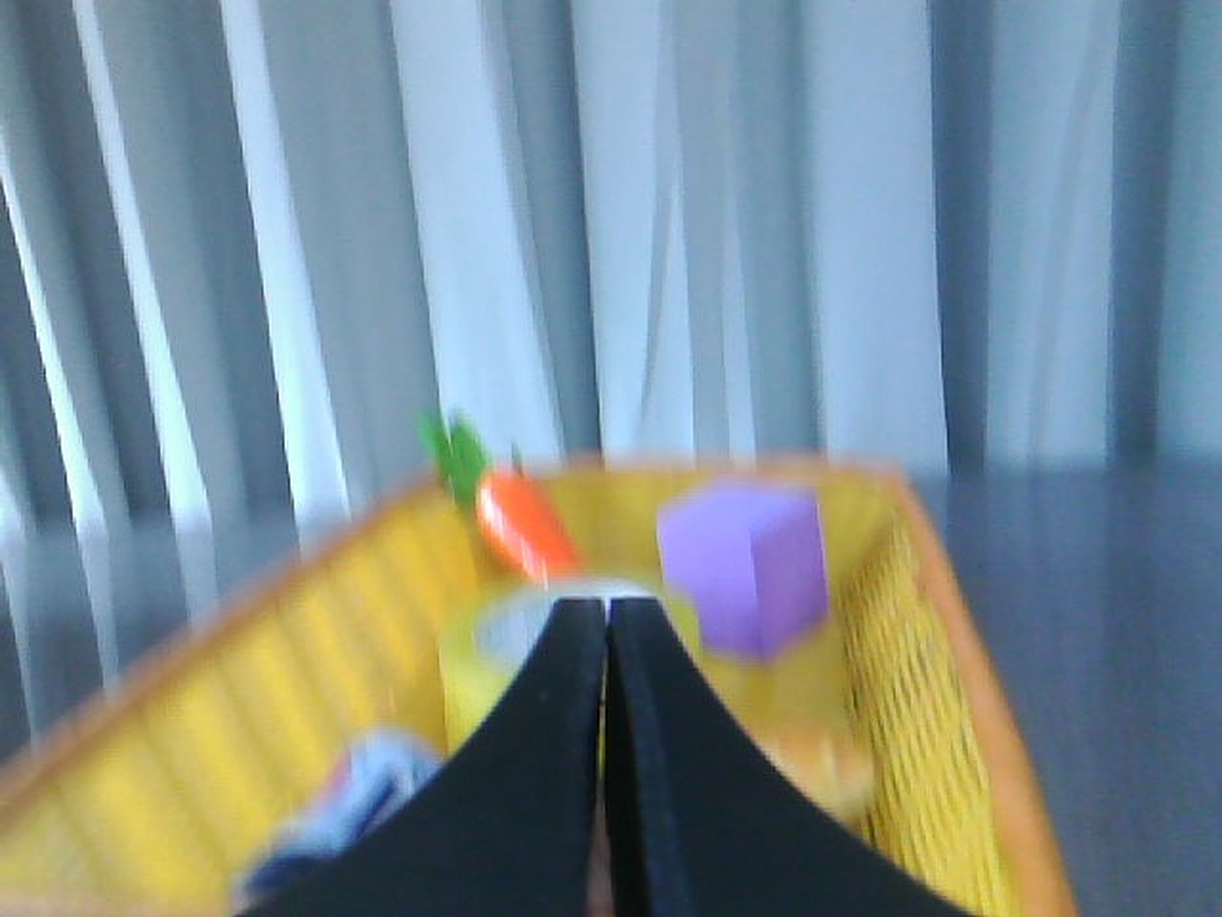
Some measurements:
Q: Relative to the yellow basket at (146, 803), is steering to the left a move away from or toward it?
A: Toward
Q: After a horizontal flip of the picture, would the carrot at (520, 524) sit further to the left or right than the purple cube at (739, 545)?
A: Right
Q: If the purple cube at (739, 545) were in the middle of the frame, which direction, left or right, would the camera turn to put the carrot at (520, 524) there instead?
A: Left
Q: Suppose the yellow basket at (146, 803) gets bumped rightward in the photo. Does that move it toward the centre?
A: Yes
